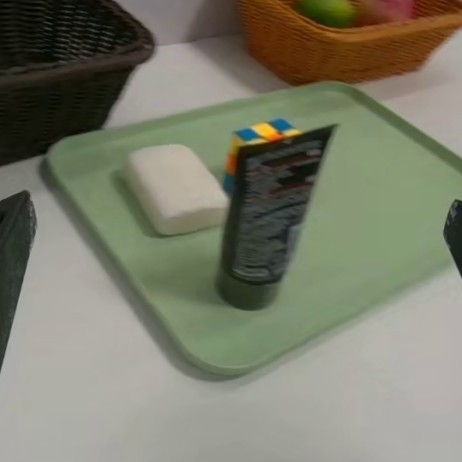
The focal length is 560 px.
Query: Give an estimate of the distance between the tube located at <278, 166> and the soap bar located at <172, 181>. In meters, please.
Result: Approximately 0.128 m
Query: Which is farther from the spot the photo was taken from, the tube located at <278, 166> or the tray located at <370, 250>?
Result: The tray
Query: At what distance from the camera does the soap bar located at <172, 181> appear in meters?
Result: Approximately 0.434 m
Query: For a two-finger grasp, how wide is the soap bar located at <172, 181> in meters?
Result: Approximately 0.062 m
